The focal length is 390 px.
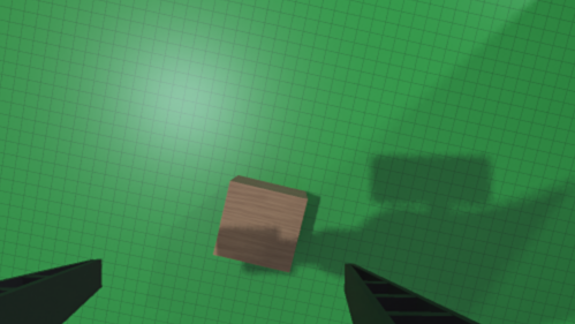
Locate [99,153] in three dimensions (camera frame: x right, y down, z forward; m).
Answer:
(-0.126, -0.005, 0.266)

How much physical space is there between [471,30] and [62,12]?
26.6 centimetres

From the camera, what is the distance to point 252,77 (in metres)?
0.261

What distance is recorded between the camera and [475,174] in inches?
10.38

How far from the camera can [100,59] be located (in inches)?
10.31

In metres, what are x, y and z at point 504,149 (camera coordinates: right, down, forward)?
(0.146, -0.008, 0.262)

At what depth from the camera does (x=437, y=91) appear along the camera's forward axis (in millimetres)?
260

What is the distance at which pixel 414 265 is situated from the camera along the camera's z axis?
268 millimetres

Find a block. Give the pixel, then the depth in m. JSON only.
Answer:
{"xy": [260, 223], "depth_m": 0.233}

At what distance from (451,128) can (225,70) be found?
15.5cm

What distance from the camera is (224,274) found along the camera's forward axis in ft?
0.886

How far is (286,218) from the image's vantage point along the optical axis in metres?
0.232

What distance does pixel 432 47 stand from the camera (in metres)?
0.259
